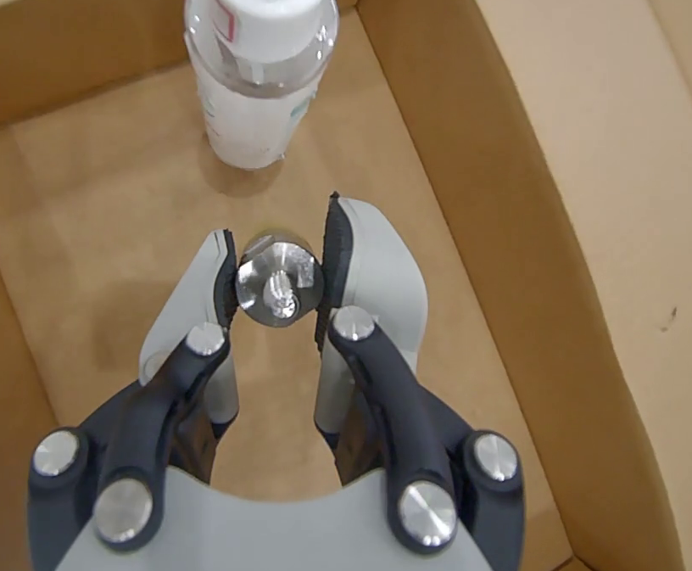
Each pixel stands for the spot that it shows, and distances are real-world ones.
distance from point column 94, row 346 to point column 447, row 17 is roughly 20.3 cm
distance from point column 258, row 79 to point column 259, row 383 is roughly 13.8 cm
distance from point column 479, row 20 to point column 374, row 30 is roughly 6.6 cm
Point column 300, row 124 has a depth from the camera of 19.0 cm.
